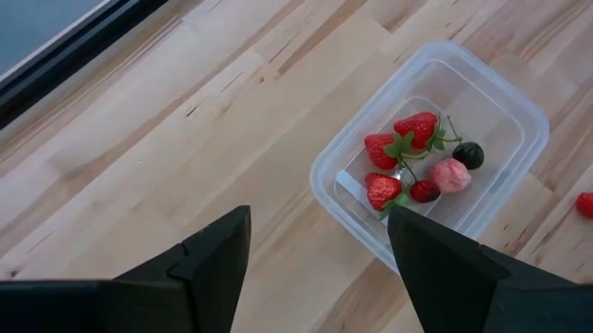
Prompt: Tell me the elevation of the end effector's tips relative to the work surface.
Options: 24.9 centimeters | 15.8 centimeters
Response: 15.8 centimeters

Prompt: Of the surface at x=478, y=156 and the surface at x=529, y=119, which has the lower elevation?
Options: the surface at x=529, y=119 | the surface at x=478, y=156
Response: the surface at x=478, y=156

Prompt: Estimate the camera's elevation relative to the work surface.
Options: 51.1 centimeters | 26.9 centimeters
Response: 26.9 centimeters

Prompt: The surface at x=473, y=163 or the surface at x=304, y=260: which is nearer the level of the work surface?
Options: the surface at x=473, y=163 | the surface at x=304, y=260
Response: the surface at x=304, y=260

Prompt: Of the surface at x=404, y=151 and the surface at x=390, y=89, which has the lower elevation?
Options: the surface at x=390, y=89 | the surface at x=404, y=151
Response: the surface at x=404, y=151

